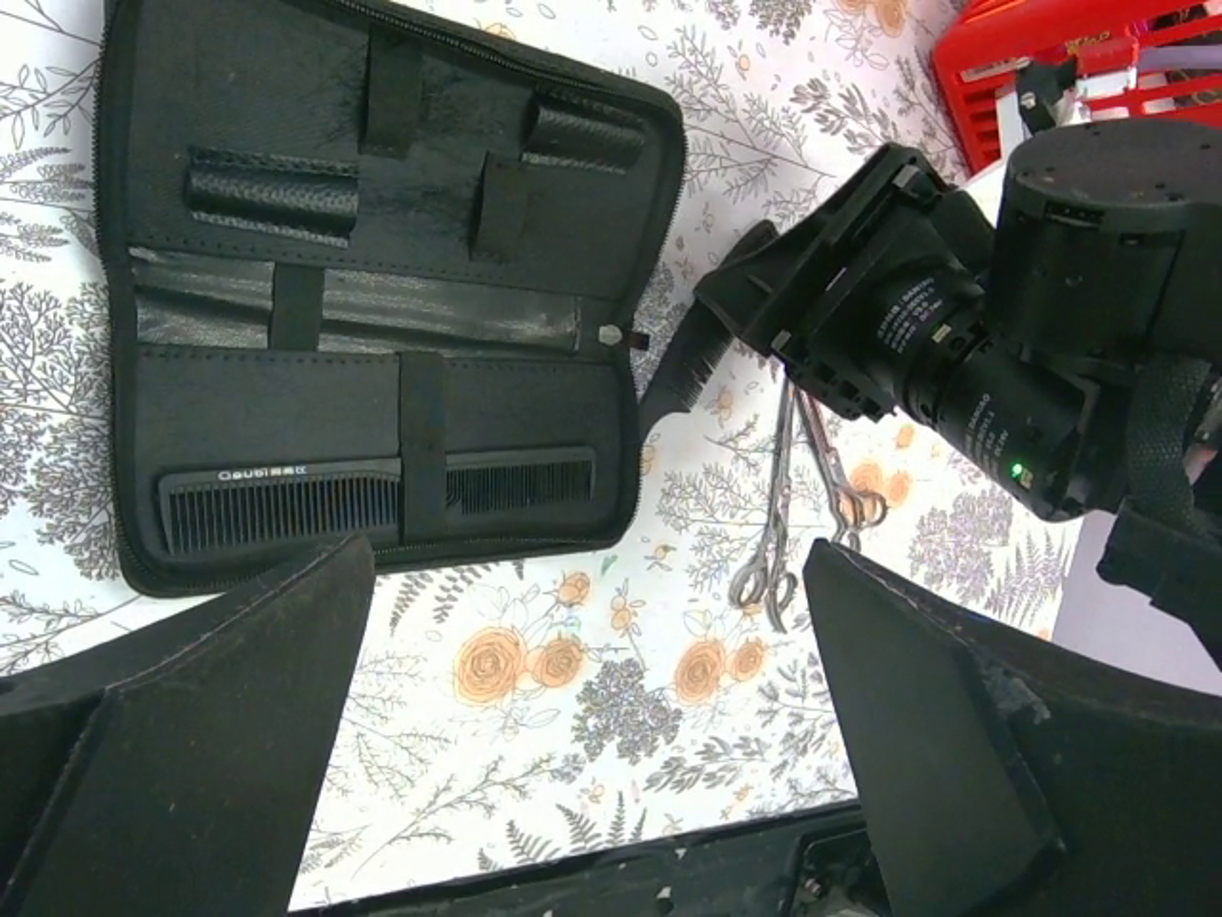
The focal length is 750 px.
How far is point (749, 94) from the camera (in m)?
0.393
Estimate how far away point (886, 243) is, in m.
0.296
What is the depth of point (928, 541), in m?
0.574
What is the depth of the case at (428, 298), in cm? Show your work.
Actual size ≈ 21.2 cm
Edge pixels: (111, 298), (638, 298)
Size in pixels = 638 − 111 = 527 px
Distance from the camera = focal length × actual size ÷ size in pixels = 750 × 21.2 ÷ 527 = 30.2 cm
